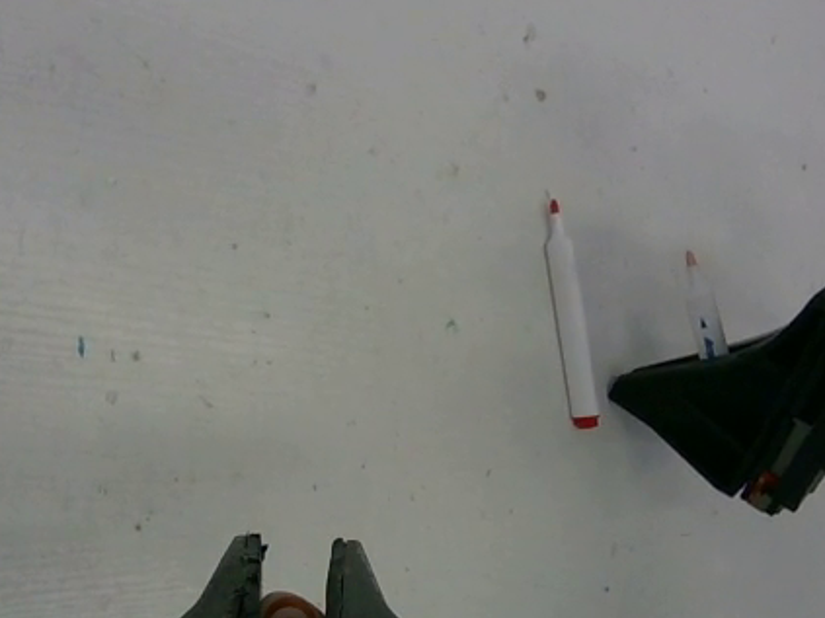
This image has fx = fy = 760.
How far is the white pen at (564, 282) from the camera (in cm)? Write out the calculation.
Real span ≈ 11.3 cm
Edges: (552, 199), (587, 428)
Span in pixels = √((587 - 552)² + (428 - 199)²) = 232 px
Distance from the camera = focal length × real span / span in pixels = 760 × 11.3 / 232 = 37.0 cm
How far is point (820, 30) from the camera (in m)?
0.501
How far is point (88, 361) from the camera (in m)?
0.250
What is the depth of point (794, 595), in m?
0.503
